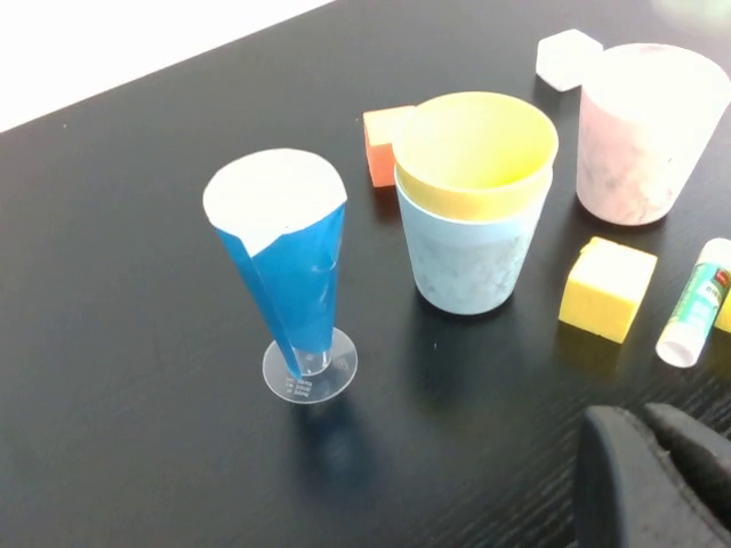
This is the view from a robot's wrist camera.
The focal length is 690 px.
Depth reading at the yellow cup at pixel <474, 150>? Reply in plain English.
It's roughly 37.1 centimetres from the lens.
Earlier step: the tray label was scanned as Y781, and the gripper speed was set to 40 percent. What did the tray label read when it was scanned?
Y781
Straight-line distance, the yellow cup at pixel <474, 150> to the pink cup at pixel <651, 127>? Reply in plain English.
That's roughly 9.4 centimetres.
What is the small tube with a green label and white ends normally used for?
Sticking paper together
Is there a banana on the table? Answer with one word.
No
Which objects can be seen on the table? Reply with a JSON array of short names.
["clear plastic cup with blue and white paper", "yellow cup", "light blue cup", "pink cup", "orange block", "white block", "yellow blocks", "glue stick"]
